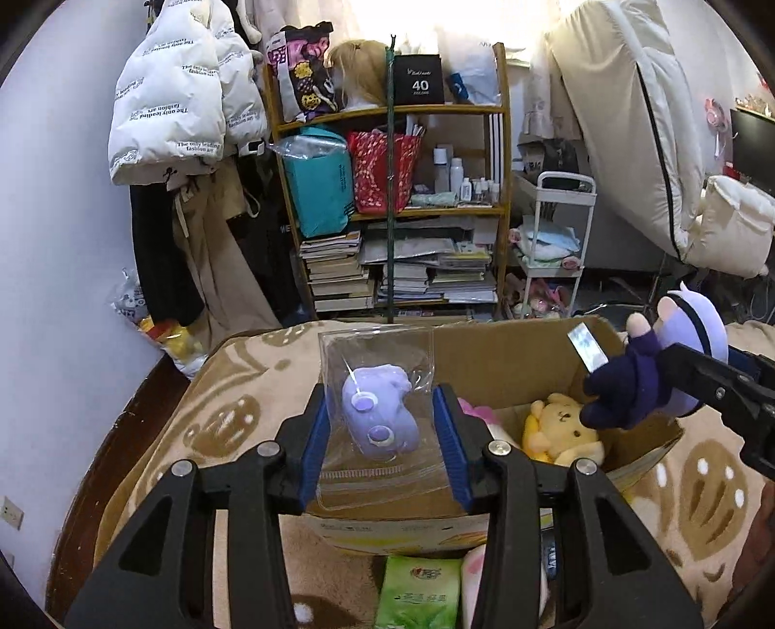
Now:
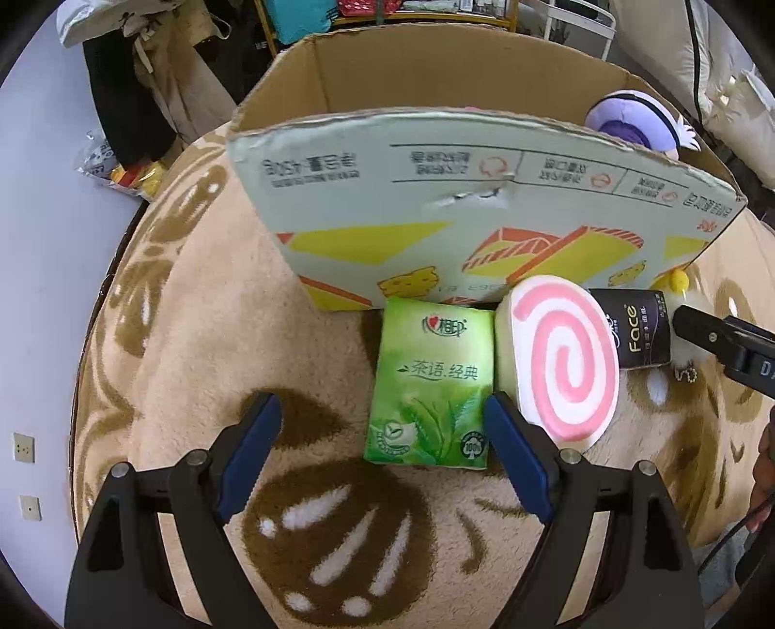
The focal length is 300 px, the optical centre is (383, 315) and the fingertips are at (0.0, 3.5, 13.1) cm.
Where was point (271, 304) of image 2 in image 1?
[306, 542]
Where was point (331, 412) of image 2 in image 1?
[349, 614]
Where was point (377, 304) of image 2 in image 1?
[382, 554]
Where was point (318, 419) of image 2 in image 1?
[340, 618]
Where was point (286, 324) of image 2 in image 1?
[317, 557]
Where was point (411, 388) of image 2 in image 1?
[402, 608]
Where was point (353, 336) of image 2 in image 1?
[365, 571]
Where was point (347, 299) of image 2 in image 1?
[362, 553]
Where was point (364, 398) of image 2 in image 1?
[372, 607]
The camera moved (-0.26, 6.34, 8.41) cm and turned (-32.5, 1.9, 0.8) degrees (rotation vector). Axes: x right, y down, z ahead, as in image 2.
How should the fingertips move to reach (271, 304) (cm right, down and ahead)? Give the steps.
Match in image 1: (306, 542)
Lens distortion: too large to triangulate
Depth ≈ 16.6 cm
Right of the camera ≈ -6.5 cm
Down from the camera ≈ -0.7 cm
Offset = (right, down, depth) − fingertips = (-6.5, -0.7, 16.6) − (0.0, 3.5, 13.1) = (-6.5, -4.2, 3.5) cm
Between the fingers? no
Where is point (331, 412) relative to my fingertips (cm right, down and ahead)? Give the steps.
Match in image 1: (349, 614)
Lens distortion: too large to triangulate
Depth ≈ 14.3 cm
Right of the camera ≈ -2.6 cm
Down from the camera ≈ 4.9 cm
Offset = (right, down, depth) − fingertips = (-2.6, 4.9, 14.3) − (0.0, 3.5, 13.1) = (-2.6, 1.4, 1.2) cm
Between the fingers? maybe
